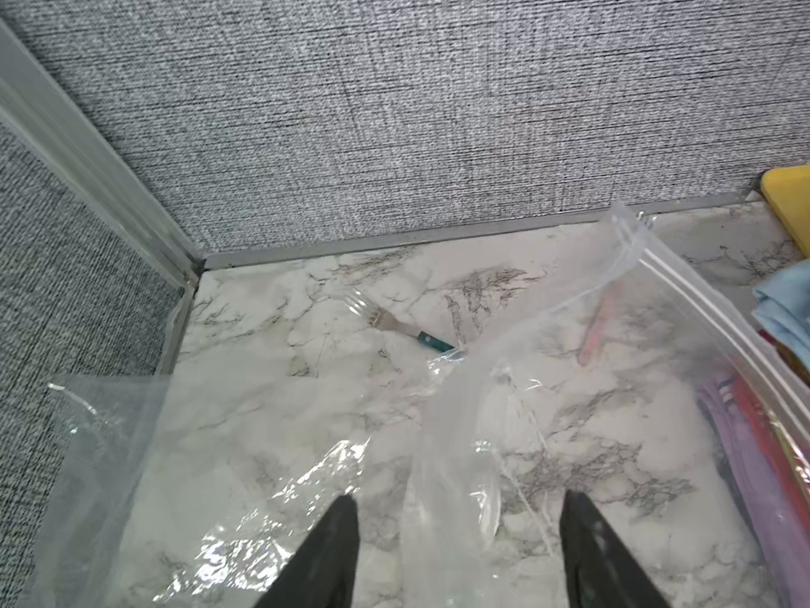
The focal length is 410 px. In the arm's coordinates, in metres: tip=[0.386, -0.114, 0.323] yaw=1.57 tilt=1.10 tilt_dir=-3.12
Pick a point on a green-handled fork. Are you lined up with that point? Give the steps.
Green-handled fork: pixel (395, 324)
Spot straight below the gripper: (469, 572)
Error right in the image ≈ -0.080 m
Error up in the image ≈ 0.227 m
Image right, in the arm's axes = (cos(yaw), sin(yaw)) = (cos(1.57), sin(1.57)) = (0.001, 1.000)
Image up, in the arm's axes = (-sin(yaw), cos(yaw)) = (-1.000, 0.001)
Move = error right × image right + error up × image up = -0.080 × (0.001, 1.000) + 0.227 × (-1.000, 0.001) = (-0.227, -0.080) m
Target = tip + move = (0.386, -0.114) + (-0.227, -0.080) = (0.159, -0.194) m
Distance to move = √((-0.227)² + (-0.080)²) = 0.241 m
Lined up (within 0.02 m)? 0.241 ≥ 0.02, so no
